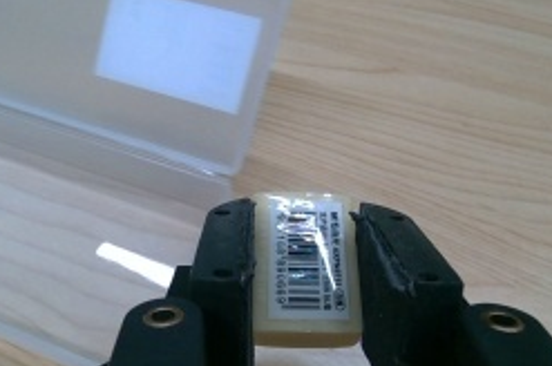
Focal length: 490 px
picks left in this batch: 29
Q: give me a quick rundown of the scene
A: A black two-finger gripper is holding a small cream block with a barcode label on it. Behind it is a clear, frosted plastic container with a white rectangle on it. Everything is over a light wood-grain surface.
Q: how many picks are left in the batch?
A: There are 29 picks left in the batch.
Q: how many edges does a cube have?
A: 12 edges
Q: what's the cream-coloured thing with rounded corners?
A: a small block with a barcode label
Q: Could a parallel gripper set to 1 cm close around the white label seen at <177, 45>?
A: no
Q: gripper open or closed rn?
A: closed on an object
